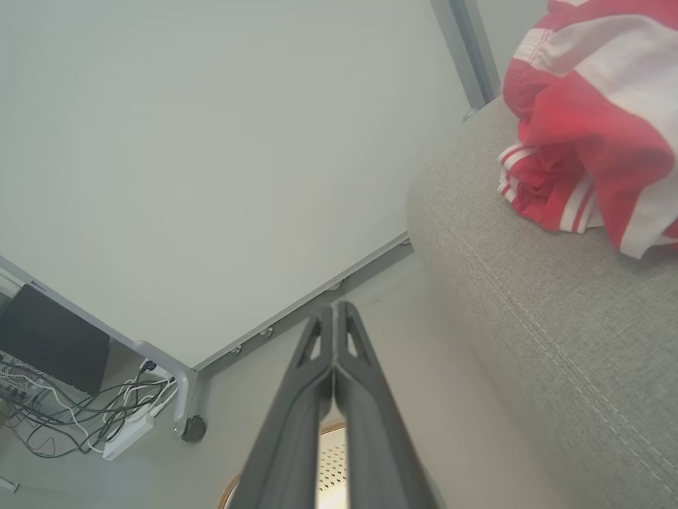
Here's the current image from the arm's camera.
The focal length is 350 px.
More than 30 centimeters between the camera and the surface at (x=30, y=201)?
Yes.
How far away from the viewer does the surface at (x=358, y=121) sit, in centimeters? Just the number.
67.8
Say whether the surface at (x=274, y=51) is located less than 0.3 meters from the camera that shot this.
No.
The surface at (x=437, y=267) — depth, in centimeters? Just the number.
36.3
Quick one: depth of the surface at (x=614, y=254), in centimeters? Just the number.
20.4
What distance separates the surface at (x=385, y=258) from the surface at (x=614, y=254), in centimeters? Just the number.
71.3
